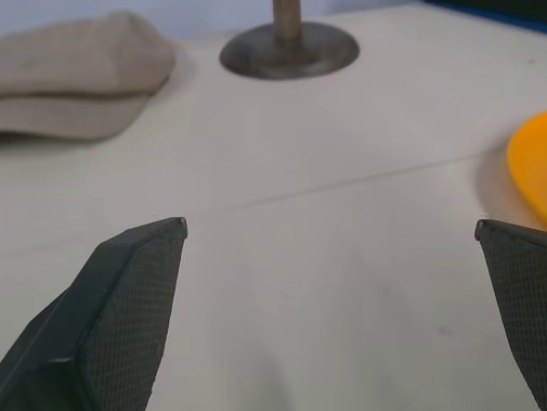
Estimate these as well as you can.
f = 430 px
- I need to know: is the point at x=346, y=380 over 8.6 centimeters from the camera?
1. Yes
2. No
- 1.
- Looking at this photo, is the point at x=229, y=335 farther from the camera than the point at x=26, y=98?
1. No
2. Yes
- 1.
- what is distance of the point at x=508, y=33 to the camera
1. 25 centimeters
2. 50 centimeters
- 2.
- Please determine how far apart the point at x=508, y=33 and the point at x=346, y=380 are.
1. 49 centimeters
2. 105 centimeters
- 1.
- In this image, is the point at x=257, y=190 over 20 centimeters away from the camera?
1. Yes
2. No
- 1.
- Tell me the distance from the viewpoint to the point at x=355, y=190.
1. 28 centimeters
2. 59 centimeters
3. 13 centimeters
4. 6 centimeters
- 1.
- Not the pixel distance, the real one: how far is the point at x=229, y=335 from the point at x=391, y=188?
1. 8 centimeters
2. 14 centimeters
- 2.
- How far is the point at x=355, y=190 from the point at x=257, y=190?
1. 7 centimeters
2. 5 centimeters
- 1.
